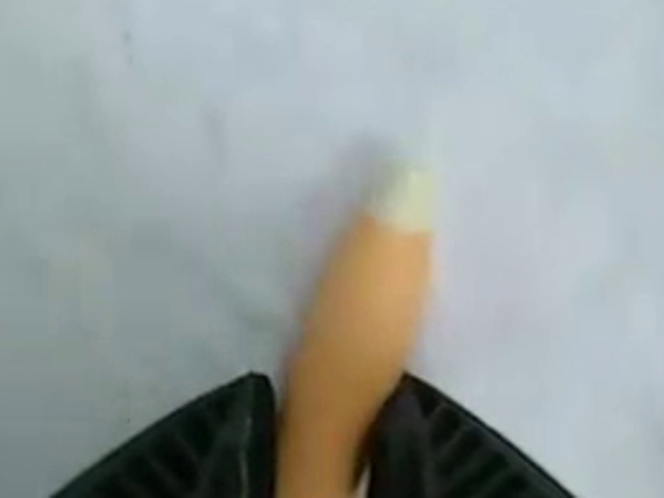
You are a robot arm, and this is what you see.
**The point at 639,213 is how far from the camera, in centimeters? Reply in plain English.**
The point at 639,213 is at a depth of 13.5 cm.

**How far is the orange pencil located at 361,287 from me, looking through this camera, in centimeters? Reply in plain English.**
The orange pencil located at 361,287 has a depth from the camera of 13.4 cm.

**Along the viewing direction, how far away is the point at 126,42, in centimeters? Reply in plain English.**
The point at 126,42 lies at roughly 13.2 cm from the camera.

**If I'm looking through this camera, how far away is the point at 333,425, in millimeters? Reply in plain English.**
The distance between the lens and the point at 333,425 is 137 mm.

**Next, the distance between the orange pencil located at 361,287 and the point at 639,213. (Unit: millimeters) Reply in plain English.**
The Euclidean distance from the orange pencil located at 361,287 to the point at 639,213 measures 34 mm.

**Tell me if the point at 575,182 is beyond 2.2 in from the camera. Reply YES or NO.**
YES

